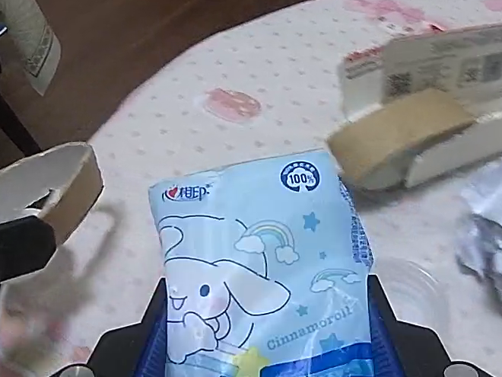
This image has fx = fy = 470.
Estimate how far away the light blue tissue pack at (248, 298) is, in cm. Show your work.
Physical span ≈ 4.8 cm
Edge pixels: (167, 303), (367, 292)
Apparent span = √((367 - 167)² + (303 - 292)²) = 200 px
Distance = focal length × physical span / apparent span = 470 × 4.8 / 200 = 11.3 cm
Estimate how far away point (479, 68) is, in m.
0.191
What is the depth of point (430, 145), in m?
0.170
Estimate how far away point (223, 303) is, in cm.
10.6
